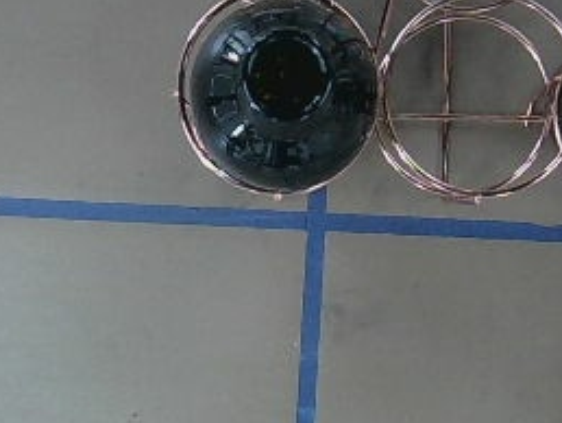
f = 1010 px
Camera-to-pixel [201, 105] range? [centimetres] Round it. 38 centimetres.
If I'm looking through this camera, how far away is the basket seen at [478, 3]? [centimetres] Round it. 54 centimetres or so.
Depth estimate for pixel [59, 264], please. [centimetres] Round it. Approximately 54 centimetres.
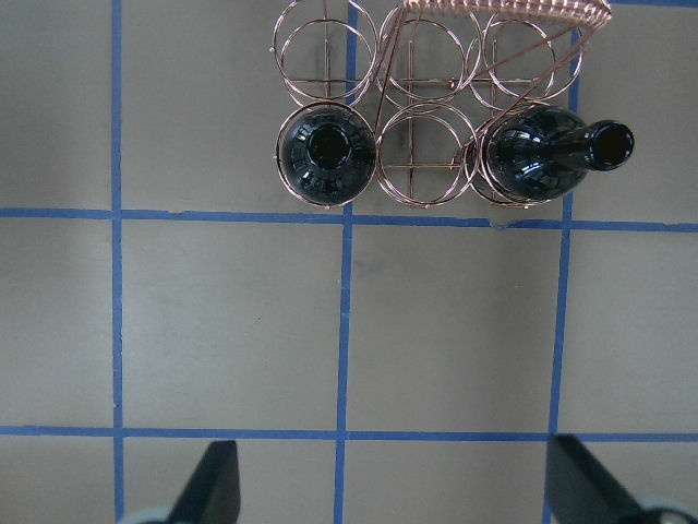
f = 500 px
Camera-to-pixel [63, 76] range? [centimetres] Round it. 52 centimetres.
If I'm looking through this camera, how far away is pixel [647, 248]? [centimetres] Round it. 55 centimetres or so.
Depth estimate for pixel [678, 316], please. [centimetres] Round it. Approximately 56 centimetres.
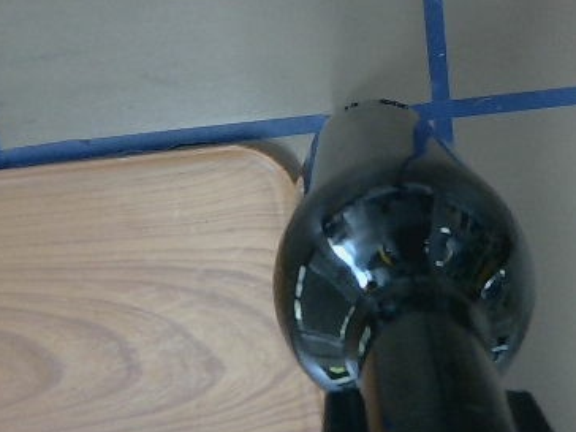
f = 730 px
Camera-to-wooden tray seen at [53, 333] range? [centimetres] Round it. 44 centimetres.
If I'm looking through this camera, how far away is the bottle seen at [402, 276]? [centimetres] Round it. 18 centimetres or so.
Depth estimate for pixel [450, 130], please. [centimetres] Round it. Approximately 39 centimetres.
